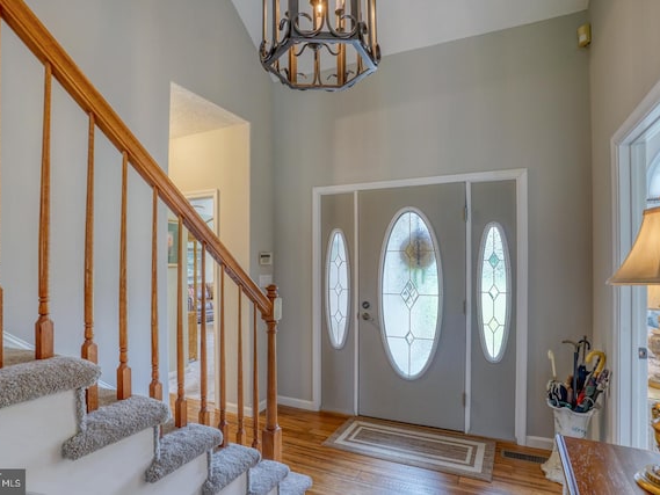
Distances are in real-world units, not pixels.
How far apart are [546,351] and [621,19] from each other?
210 centimetres

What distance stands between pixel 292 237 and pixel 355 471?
1.98m

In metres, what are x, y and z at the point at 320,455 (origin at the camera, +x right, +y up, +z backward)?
(-0.07, -1.47, -2.67)

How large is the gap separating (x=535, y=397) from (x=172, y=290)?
12.9 feet

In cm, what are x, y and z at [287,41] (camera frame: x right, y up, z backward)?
(-16, 78, -143)

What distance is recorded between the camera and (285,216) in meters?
3.60

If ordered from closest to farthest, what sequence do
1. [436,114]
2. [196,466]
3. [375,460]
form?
1. [196,466]
2. [375,460]
3. [436,114]

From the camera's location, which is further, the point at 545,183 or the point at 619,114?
the point at 545,183

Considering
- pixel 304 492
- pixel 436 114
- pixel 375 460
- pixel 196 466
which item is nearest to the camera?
pixel 196 466

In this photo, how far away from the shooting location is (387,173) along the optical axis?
325cm

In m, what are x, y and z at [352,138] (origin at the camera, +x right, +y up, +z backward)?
(0.19, 0.97, -3.37)

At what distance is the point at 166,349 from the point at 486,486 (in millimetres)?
2171

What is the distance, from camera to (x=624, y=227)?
214cm

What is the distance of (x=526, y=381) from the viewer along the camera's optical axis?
2836 millimetres

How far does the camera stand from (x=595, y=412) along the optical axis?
8.04 ft

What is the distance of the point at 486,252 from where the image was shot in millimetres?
2970

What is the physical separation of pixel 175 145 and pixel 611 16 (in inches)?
137

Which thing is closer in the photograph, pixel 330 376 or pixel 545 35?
pixel 545 35

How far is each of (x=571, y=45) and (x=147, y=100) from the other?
2944 mm

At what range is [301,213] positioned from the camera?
139 inches

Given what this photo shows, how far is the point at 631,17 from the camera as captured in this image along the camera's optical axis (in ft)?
6.32

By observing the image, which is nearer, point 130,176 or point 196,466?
point 196,466

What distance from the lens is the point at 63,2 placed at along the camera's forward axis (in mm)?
1908
